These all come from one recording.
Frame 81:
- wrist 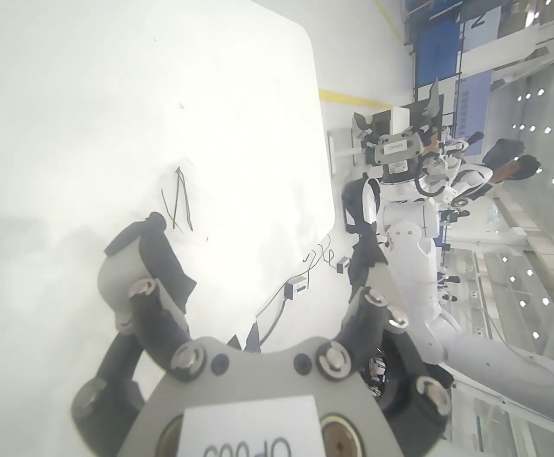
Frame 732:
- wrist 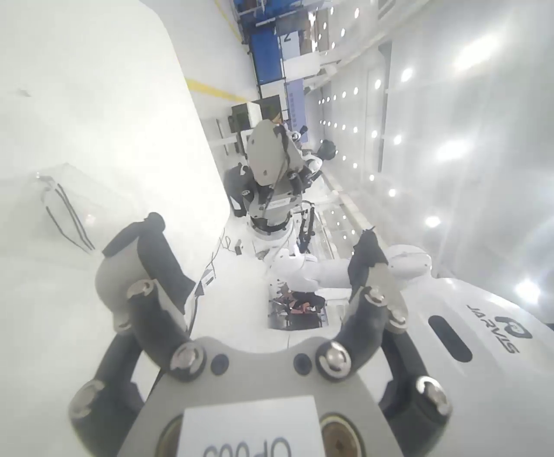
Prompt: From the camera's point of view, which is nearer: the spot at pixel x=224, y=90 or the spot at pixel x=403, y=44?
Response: spot at pixel x=224, y=90

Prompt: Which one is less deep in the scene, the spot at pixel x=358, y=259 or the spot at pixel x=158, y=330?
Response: spot at pixel x=158, y=330

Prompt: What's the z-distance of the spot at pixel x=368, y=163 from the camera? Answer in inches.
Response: 236.0

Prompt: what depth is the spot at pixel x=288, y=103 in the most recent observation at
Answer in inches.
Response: 232.7

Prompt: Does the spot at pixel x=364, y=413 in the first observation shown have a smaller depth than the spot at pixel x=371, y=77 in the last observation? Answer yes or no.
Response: yes

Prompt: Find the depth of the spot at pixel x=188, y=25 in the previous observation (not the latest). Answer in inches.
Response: 11.8

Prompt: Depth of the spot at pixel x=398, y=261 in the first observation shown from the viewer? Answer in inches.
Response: 15.8

